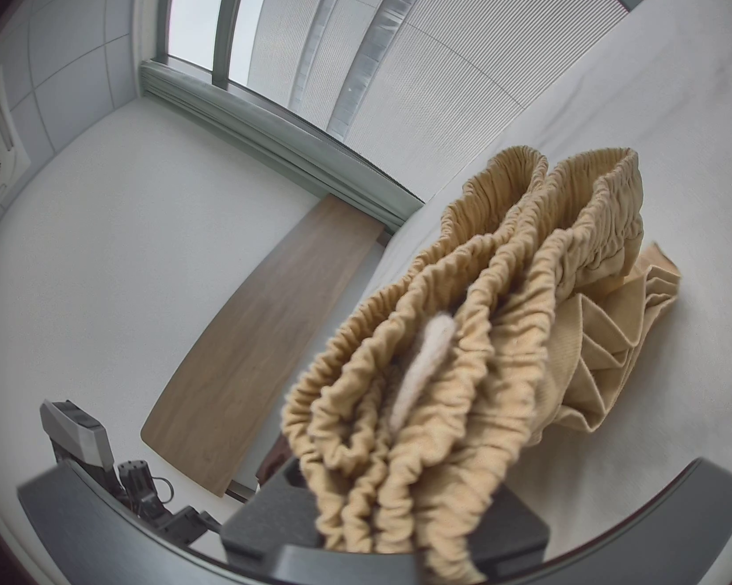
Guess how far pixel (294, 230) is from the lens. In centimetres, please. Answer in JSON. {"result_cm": 112.2}
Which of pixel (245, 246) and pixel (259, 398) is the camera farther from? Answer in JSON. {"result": "pixel (245, 246)"}
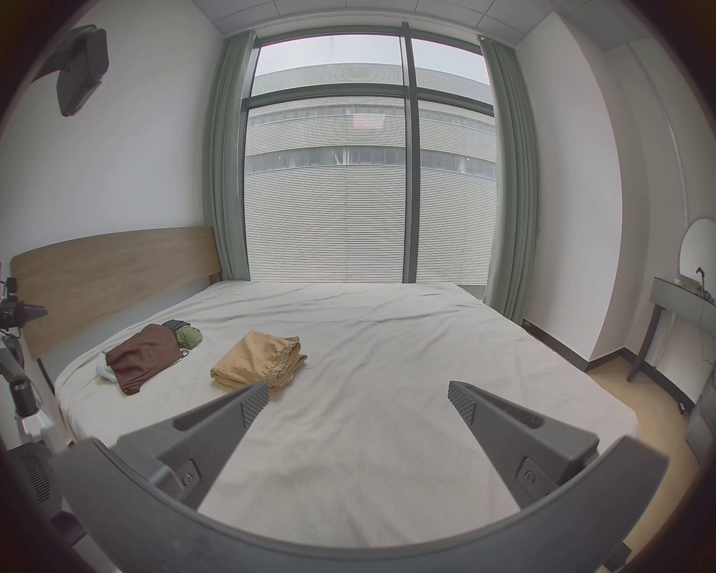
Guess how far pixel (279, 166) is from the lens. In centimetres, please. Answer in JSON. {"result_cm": 137.4}
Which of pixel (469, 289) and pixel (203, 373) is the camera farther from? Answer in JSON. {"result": "pixel (469, 289)"}
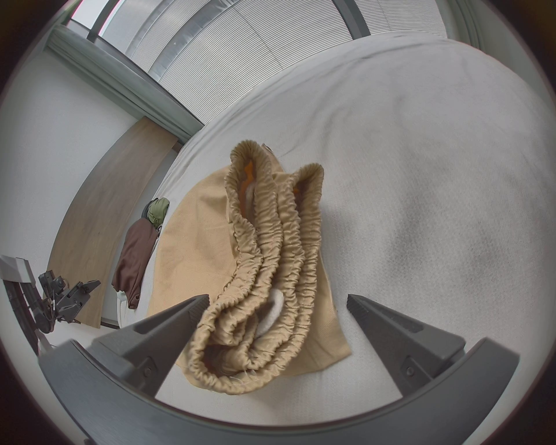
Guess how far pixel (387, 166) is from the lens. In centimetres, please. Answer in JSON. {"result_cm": 10.3}
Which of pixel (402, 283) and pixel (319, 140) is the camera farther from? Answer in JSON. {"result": "pixel (319, 140)"}
